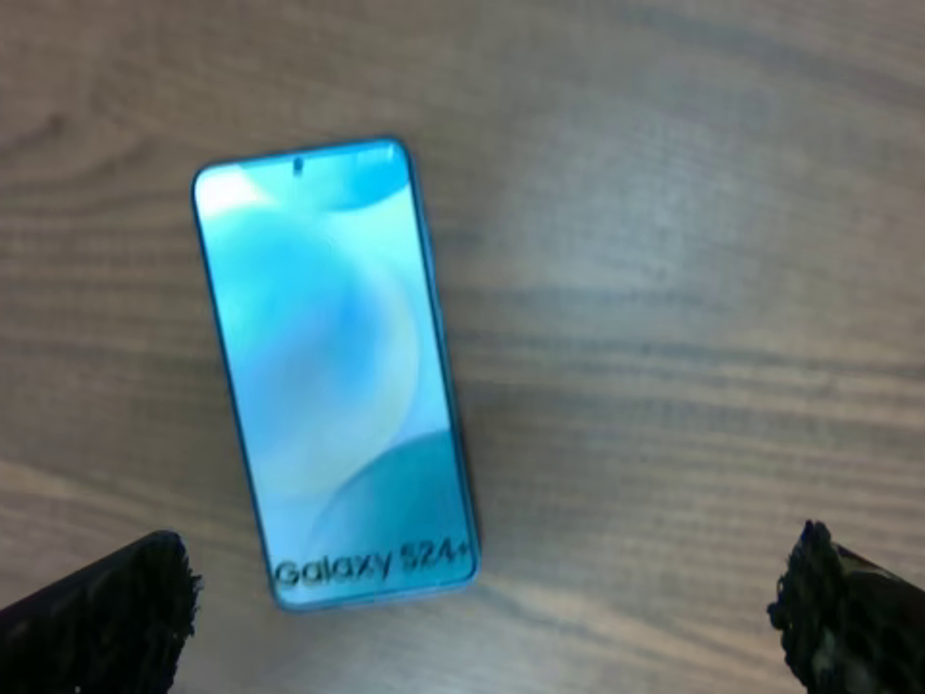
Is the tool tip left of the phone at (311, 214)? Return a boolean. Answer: false
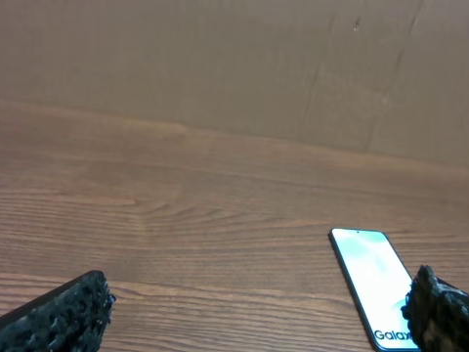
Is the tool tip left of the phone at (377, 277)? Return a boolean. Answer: true
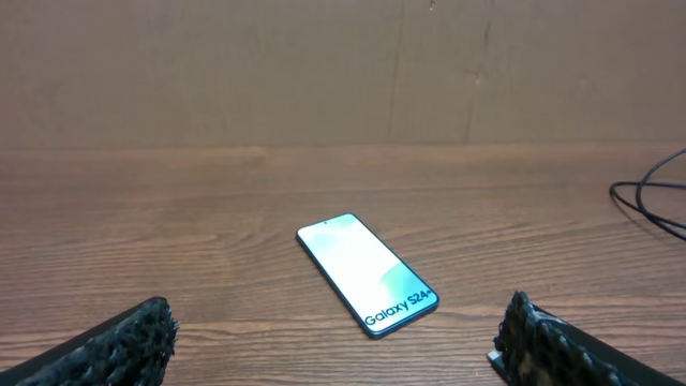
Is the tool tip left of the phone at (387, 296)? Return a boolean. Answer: true
